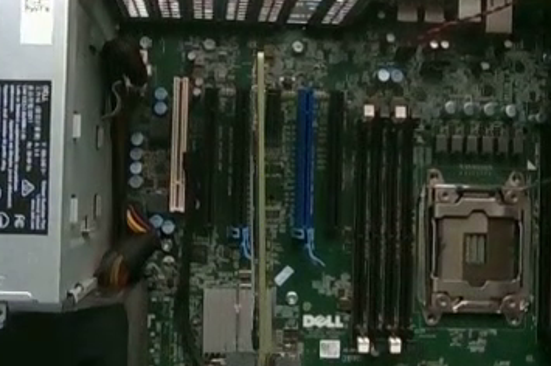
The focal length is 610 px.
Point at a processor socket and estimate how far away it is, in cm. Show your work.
Location: (477, 256)
Endpoints: (475, 186), (475, 314)
Size in pixels = 314 - 186 = 128 px
Actual size ≈ 8.4 cm
Depth = focal length * actual size / size in pixels = 610 * 8.4 / 128 = 40.0 cm
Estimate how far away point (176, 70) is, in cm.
40.3
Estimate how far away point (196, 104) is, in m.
0.400
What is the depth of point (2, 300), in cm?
25.1
